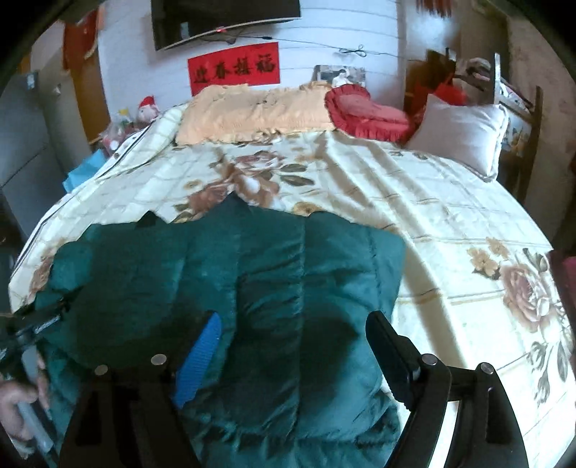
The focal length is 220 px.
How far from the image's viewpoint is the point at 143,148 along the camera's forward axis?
0.711 m

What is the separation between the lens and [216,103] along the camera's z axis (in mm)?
755

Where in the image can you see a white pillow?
(464, 133)

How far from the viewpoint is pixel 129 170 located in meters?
0.569

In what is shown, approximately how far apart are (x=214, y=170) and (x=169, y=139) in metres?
0.588

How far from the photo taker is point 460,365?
0.443 feet

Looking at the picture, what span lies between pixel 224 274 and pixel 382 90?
1.200 m

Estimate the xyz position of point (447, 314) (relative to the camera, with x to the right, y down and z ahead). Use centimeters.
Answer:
(15.2, 5.7, 16.9)

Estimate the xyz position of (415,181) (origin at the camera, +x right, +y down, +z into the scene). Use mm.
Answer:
(238, -140, 357)

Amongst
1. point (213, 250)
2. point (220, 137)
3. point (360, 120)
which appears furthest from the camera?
point (220, 137)

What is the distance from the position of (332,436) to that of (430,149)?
0.803m

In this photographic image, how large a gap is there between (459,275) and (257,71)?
1184 millimetres

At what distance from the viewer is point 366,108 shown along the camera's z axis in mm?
692

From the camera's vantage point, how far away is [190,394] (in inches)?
2.63

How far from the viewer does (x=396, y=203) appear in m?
0.307

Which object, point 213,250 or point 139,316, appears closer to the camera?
point 139,316

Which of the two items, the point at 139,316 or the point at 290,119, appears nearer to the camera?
the point at 139,316

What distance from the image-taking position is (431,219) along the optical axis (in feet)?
0.937
